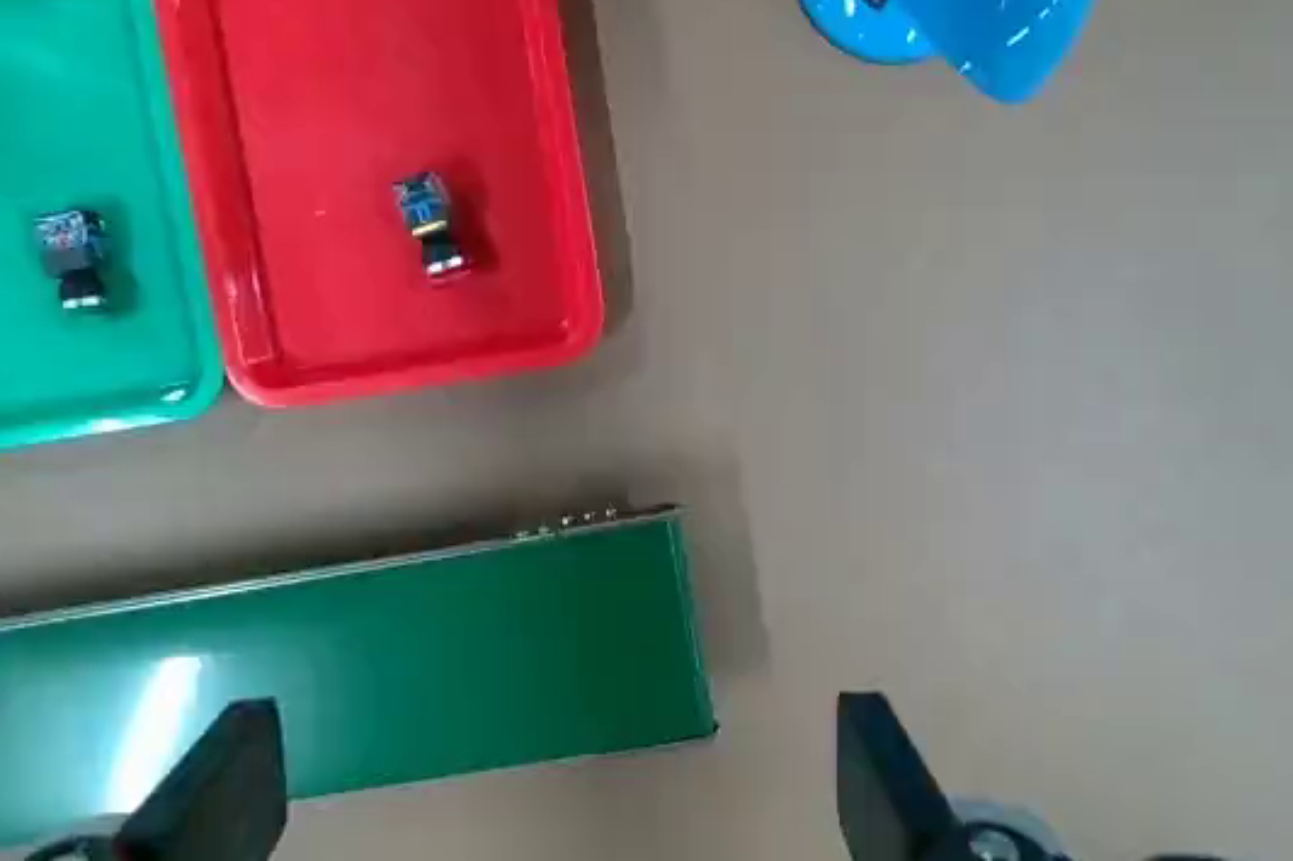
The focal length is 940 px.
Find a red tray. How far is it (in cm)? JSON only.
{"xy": [365, 37], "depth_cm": 64.7}
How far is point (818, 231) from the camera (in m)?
0.66
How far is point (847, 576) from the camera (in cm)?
68.5
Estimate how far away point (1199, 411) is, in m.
0.67
